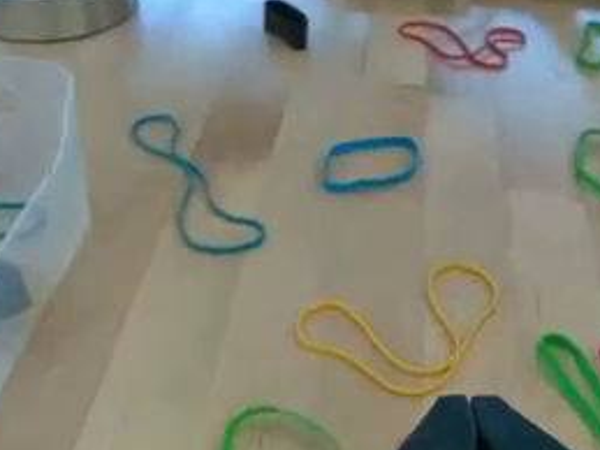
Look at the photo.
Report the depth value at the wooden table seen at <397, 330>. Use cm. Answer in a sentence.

The wooden table seen at <397, 330> lies at roughly 35.2 centimeters from the camera.

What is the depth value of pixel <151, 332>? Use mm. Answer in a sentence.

The estimated depth of pixel <151, 332> from the camera is 354 millimeters.

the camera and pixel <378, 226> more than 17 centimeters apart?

Yes

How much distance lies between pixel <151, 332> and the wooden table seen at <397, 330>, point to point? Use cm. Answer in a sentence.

Taking depth into account, pixel <151, 332> and the wooden table seen at <397, 330> are 11.5 centimeters apart.

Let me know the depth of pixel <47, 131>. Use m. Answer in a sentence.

The distance between the lens and pixel <47, 131> is 0.416 meters.

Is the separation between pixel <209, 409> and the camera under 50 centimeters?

Yes

